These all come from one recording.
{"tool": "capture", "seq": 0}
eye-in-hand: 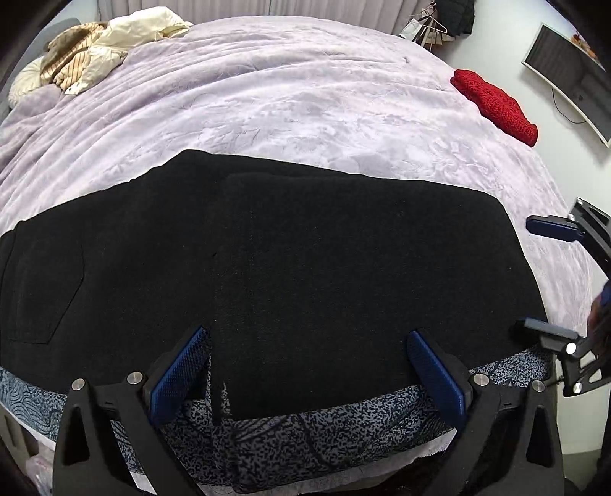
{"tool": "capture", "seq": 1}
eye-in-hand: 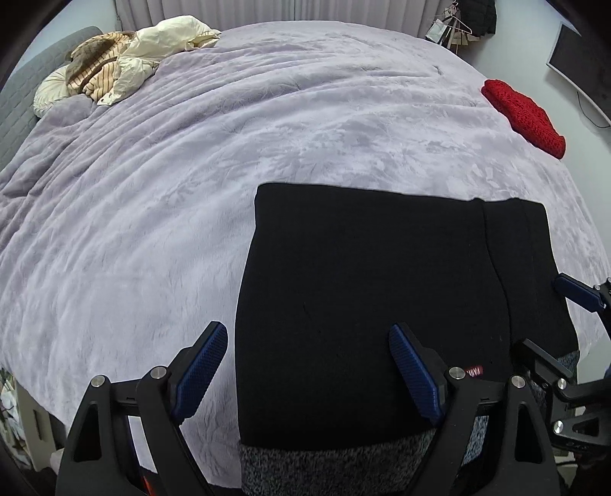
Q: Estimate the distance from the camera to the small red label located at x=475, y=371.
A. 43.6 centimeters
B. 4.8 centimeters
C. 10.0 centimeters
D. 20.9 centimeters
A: C.
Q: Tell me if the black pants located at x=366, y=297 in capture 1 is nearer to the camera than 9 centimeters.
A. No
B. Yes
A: A.
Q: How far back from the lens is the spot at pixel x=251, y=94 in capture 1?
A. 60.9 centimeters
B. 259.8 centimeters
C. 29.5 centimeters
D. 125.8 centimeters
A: C.
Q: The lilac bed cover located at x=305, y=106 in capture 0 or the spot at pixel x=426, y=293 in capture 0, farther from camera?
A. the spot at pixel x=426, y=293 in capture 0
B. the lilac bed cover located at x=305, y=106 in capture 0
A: B.
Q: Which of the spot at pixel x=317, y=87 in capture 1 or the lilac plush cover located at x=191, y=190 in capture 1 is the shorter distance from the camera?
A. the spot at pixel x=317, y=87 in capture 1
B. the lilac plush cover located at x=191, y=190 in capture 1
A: B.
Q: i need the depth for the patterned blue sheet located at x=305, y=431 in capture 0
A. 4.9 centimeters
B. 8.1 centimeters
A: B.
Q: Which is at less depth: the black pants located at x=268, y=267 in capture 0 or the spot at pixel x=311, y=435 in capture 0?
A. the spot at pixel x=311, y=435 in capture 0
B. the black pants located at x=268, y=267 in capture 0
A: A.
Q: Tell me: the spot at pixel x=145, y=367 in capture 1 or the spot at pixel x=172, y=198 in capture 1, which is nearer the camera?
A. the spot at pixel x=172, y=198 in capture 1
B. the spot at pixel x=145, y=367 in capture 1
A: B.
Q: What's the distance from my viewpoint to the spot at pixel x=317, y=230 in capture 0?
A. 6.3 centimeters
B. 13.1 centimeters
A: B.
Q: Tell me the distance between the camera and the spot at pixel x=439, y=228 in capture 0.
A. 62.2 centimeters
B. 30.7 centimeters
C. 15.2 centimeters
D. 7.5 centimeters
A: C.
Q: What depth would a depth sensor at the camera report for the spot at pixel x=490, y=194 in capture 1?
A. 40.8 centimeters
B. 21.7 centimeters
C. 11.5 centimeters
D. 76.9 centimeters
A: B.
